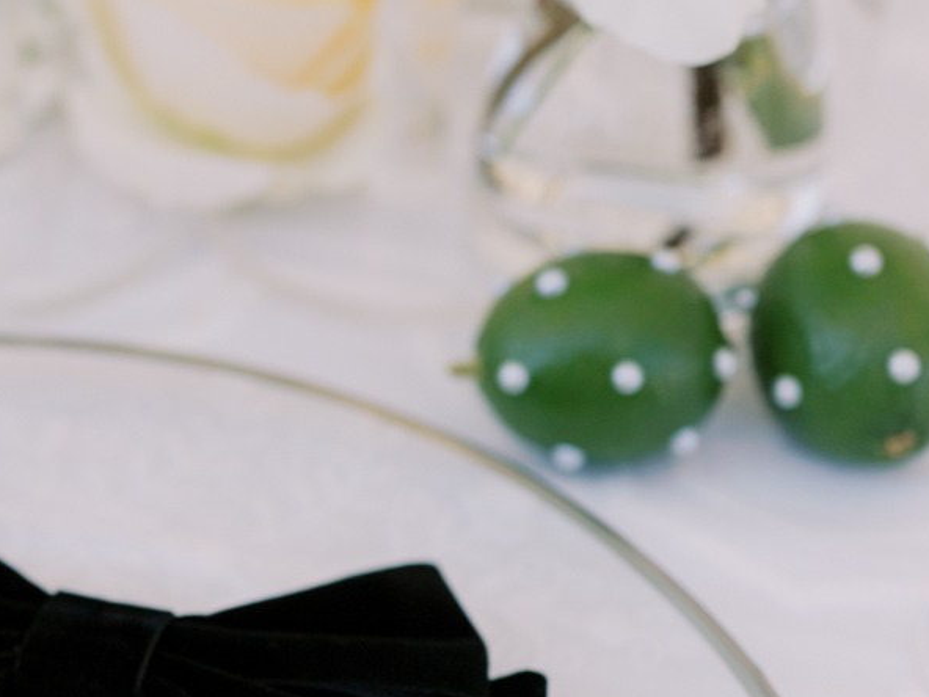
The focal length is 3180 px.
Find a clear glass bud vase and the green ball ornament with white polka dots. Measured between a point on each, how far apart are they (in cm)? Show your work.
Clear glass bud vase: at (658, 140), depth: about 65.9 cm
Green ball ornament with white polka dots: at (604, 358), depth: about 62.5 cm
Gap across the image: about 5.0 cm
Depth gap = 65.9 - 62.5 = 3.4 cm
Total distance = sqrt(gap across the image^2 + depth gap^2) = sqrt(5.0^2 + 3.4^2) = 6.0 cm
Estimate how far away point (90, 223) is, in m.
0.730
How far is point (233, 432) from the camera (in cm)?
63.6
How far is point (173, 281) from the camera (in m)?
0.712
